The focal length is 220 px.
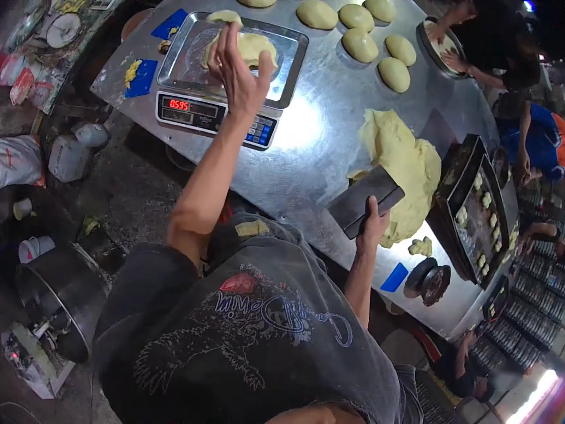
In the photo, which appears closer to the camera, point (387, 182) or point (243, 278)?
point (243, 278)

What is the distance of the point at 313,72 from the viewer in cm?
54.8

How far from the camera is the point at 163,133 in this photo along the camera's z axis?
1.690ft

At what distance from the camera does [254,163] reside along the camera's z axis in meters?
0.58

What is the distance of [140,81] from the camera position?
1.503ft

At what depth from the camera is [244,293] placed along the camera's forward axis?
220mm

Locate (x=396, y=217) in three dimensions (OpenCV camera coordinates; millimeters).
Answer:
(360, 16, 615)

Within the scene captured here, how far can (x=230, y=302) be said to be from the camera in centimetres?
20.1

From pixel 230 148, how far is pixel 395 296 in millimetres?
883

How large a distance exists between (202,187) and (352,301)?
392 millimetres

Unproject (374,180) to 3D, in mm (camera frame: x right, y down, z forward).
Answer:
(250, -87, 549)

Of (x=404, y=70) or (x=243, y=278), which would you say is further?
(x=404, y=70)

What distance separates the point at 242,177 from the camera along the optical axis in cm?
59.2

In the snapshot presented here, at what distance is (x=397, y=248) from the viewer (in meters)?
0.74

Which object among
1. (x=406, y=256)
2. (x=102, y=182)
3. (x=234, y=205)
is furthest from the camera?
(x=102, y=182)

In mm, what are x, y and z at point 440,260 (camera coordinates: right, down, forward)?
(781, 232, 839)

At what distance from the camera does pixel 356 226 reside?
0.54 meters

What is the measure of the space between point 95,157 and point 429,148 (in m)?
2.03

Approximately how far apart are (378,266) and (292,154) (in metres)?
0.52

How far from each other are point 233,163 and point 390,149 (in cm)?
47.9

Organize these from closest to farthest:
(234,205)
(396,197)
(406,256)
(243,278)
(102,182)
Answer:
(243,278), (396,197), (234,205), (406,256), (102,182)

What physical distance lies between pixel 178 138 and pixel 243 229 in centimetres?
31.7

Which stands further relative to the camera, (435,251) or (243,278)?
(435,251)
